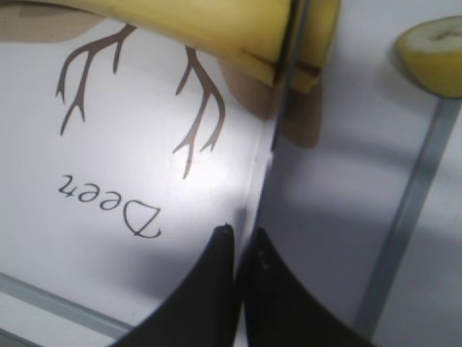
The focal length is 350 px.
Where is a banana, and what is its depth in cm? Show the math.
Location: (429, 48)
Endpoints: (428, 22), (428, 90)
Size in the image = 90 - 22 = 68 px
Real size ~ 2.3 cm
Depth = focal length * real size / size in the image = 350 * 2.3 / 68 = 11.8 cm
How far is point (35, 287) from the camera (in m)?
0.151
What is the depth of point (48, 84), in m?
0.144
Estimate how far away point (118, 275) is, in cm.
14.7
